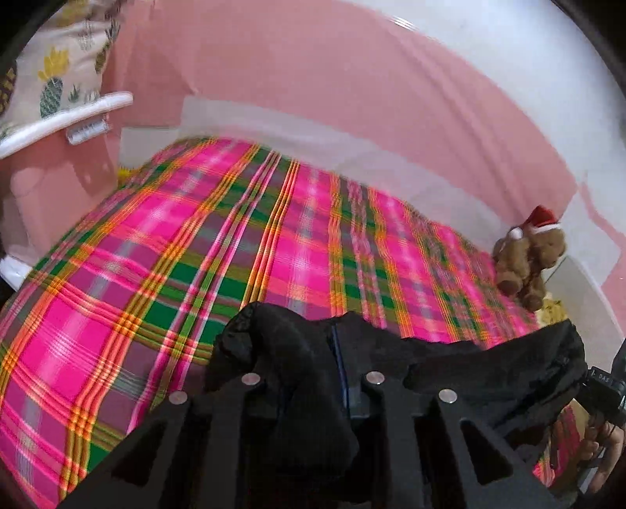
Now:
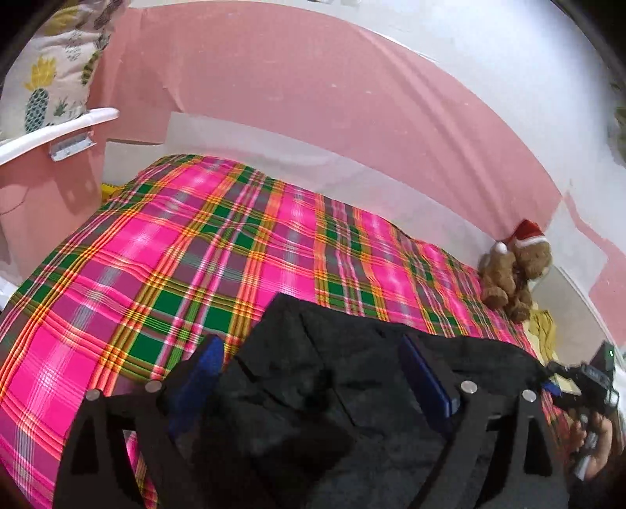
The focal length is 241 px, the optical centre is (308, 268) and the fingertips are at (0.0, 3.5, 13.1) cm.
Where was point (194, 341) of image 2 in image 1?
[208, 308]
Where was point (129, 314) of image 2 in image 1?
[145, 283]
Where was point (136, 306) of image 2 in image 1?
[152, 276]
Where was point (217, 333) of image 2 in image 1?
[231, 301]
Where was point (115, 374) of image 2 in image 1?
[128, 339]
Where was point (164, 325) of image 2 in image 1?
[180, 293]
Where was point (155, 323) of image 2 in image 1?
[170, 291]
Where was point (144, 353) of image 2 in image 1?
[158, 319]
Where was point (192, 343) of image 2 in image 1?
[206, 310]
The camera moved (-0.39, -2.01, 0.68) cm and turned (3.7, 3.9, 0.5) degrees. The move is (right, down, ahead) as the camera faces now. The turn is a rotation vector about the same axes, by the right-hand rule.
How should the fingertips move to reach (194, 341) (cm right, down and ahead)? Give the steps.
Same point in image 1: (208, 308)
Lens distortion: too large to triangulate
Depth ≈ 26.3 cm
Right of the camera ≈ -14.1 cm
Down from the camera ≈ 9.0 cm
Offset = (right, down, depth) - fingertips = (-14.1, 9.0, 26.3) - (0.0, 3.5, 13.1) = (-14.1, 5.5, 13.2) cm
Between the fingers? no
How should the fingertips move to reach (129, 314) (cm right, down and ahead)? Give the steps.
Same point in image 1: (145, 283)
Lens distortion: too large to triangulate
Depth ≈ 23.8 cm
Right of the camera ≈ -22.6 cm
Down from the camera ≈ 5.7 cm
Offset = (right, down, depth) - fingertips = (-22.6, 5.7, 23.8) - (0.0, 3.5, 13.1) = (-22.6, 2.2, 10.7) cm
Between the fingers? no
